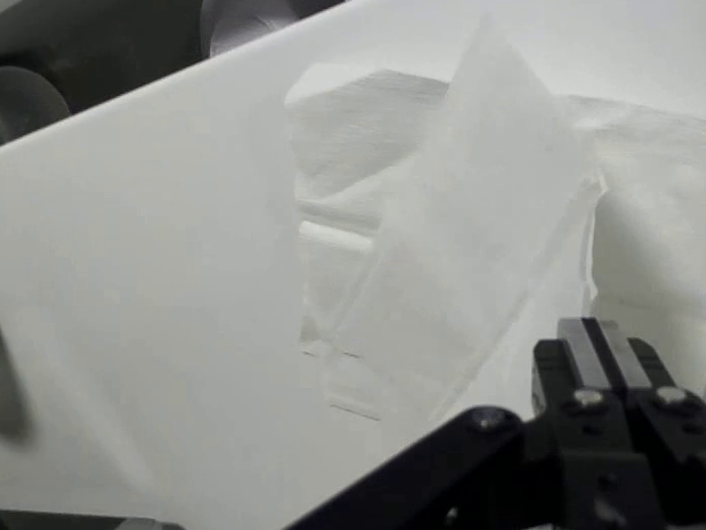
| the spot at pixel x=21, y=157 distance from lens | 0.457 m |
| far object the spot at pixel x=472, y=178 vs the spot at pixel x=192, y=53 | The spot at pixel x=192, y=53 |
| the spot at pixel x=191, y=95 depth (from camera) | 0.366 m |
